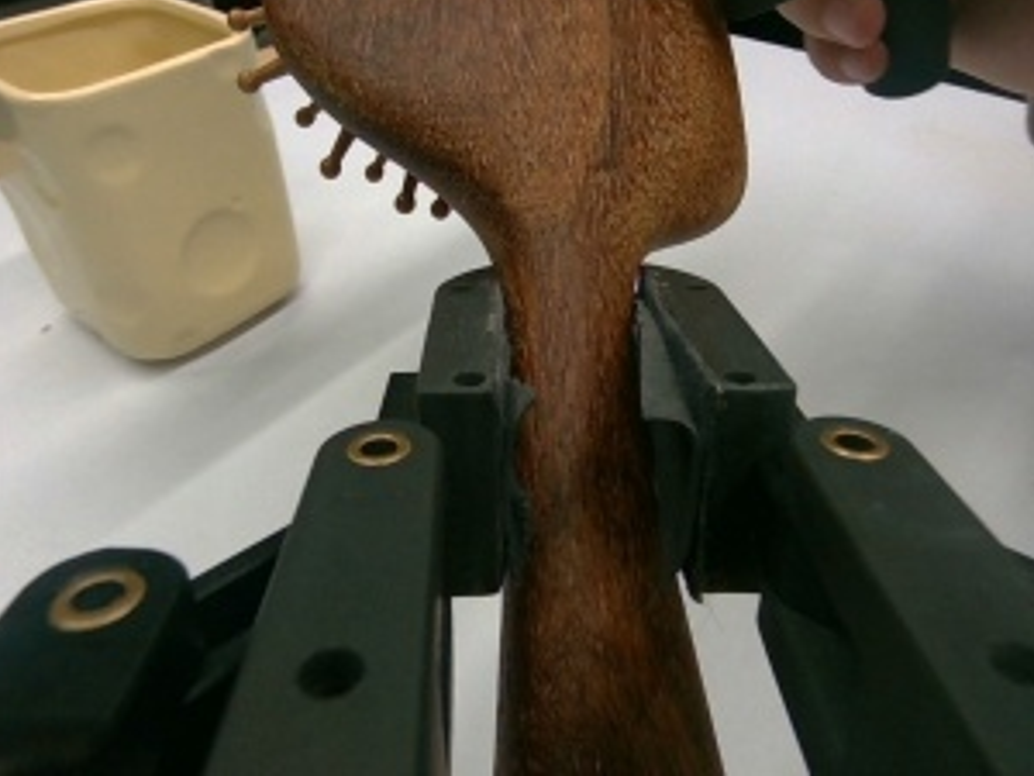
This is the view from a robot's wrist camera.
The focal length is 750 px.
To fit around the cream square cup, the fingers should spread 97 mm.
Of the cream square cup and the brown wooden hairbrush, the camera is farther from the cream square cup.
